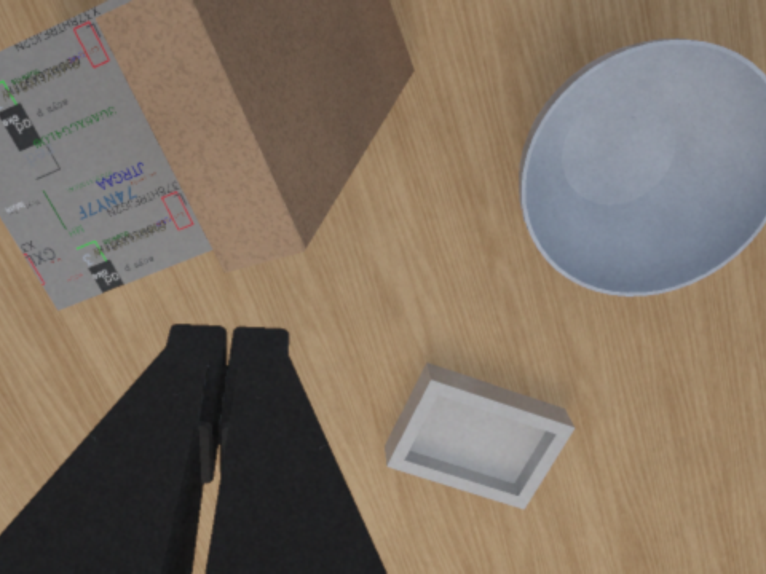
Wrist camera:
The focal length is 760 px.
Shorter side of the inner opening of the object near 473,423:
5.3 cm
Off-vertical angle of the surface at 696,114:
50 degrees
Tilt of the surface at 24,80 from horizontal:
0 degrees
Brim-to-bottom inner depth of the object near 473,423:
1.3 cm
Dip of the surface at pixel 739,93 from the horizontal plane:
63 degrees
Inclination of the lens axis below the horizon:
65 degrees
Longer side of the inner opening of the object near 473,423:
8.2 cm
